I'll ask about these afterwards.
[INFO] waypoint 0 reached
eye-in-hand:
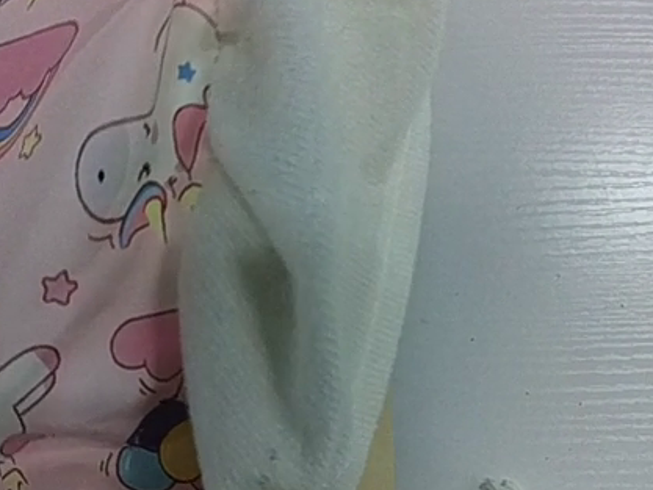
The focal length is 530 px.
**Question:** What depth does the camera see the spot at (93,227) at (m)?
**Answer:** 0.123

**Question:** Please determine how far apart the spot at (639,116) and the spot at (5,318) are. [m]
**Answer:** 0.218

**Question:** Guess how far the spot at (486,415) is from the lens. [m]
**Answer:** 0.186

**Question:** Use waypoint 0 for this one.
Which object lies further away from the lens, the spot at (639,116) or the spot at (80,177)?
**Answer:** spot at (639,116)

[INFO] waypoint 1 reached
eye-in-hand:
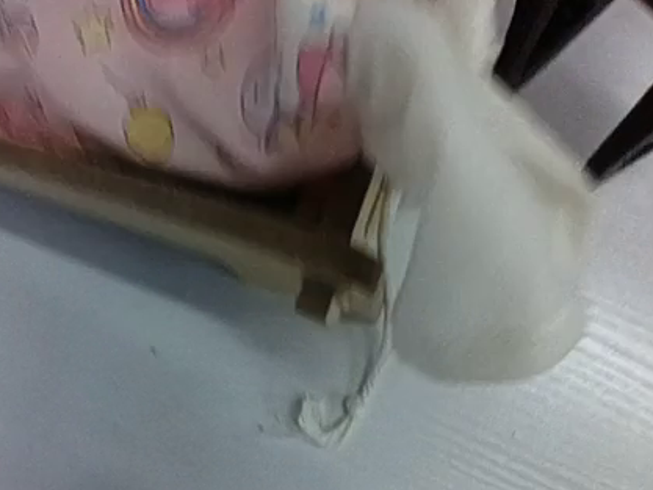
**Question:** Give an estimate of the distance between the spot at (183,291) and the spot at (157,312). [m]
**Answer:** 0.017

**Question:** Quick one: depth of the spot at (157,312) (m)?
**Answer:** 0.249

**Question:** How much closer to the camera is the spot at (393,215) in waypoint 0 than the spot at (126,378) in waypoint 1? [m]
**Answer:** 0.116

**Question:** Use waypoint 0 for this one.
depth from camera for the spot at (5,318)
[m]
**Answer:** 0.118

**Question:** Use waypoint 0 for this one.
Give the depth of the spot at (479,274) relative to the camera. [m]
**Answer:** 0.190

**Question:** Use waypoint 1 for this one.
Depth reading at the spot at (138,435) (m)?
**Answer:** 0.235

